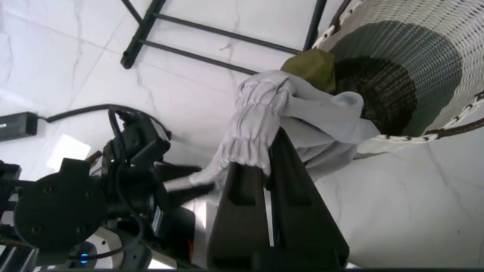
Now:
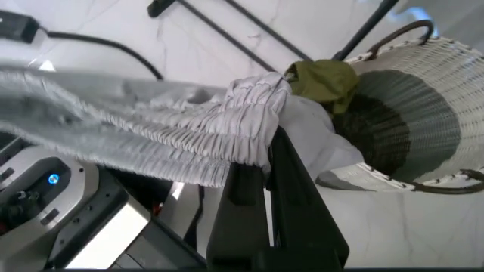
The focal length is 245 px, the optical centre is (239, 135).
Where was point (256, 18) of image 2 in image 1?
[221, 29]
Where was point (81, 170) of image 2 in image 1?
[103, 242]
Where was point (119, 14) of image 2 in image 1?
[99, 78]
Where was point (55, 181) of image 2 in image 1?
[86, 260]
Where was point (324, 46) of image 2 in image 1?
[293, 30]
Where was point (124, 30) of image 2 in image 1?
[108, 90]
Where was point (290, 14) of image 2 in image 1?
[251, 13]
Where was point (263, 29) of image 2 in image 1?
[231, 37]
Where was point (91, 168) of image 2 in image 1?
[111, 237]
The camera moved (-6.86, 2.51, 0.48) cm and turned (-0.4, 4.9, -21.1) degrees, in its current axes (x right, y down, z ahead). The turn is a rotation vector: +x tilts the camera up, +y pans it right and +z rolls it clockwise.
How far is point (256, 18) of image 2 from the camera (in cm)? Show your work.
Same point in image 1: (221, 29)
Lens distortion: small
With the camera's turn undone = (221, 29) rotated by (0.4, -4.9, 21.1) degrees = (240, 23)
Disparity in x = 240 - 256 = -16 px
Pixels from centre = 240 - 239 = 1 px
Depth = (focal length * move right - pixels from centre * move ahead) / disparity = (245 * (-6.86) - 1 * 0.48) / (-16) = (-1680.7 - 0.48) / (-16) = -1681.18 / (-16) = 105.1 cm
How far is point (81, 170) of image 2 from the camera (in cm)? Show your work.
Same point in image 1: (103, 242)
Lens distortion: small
With the camera's turn undone = (103, 242) rotated by (0.4, -4.9, 21.1) degrees = (43, 183)
Disparity in x = 43 - 81 = -38 px
Pixels from centre = 43 - 239 = -196 px
Depth = (focal length * move right - pixels from centre * move ahead) / disparity = (245 * (-6.86) - (-196) * 0.48) / (-38) = (-1680.7 - (-94.08)) / (-38) = -1586.62 / (-38) = 41.8 cm
